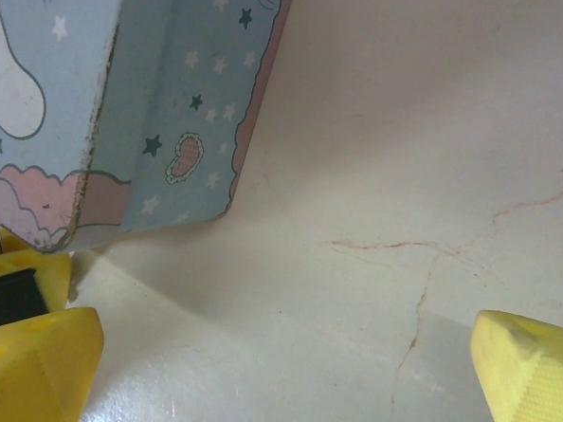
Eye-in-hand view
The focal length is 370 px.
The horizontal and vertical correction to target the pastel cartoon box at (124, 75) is 4.0 centimeters left and 5.8 centimeters up.
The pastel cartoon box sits 8.9 centimeters from the camera.
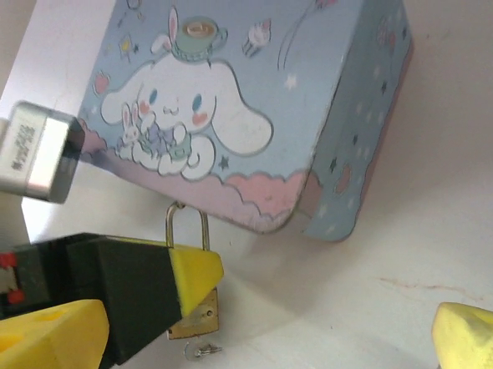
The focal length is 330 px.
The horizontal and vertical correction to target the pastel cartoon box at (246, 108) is 1.0 centimeters left and 4.6 centimeters up.
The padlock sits 19.0 centimeters from the camera.
